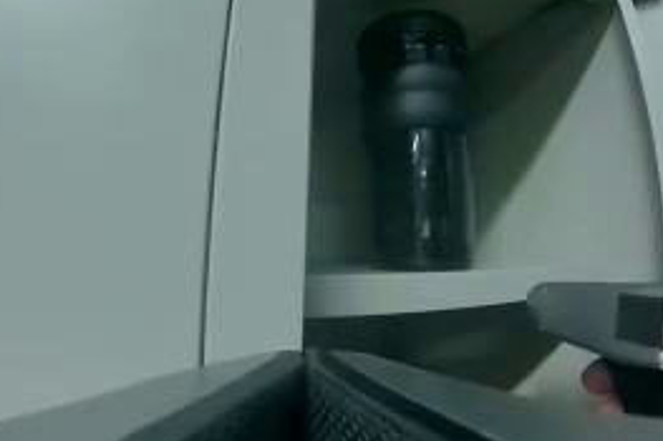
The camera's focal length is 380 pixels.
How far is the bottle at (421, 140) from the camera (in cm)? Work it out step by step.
True size: about 7.2 cm
Opposite edges: (366, 142), (467, 139)
Size in the image = sqrt((467 - 366)^2 + (142 - 139)^2) = 101 px
Depth = focal length * true size / size in the image = 380 * 7.2 / 101 = 27.1 cm
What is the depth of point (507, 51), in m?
0.372
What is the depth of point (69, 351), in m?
0.091
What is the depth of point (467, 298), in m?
0.199
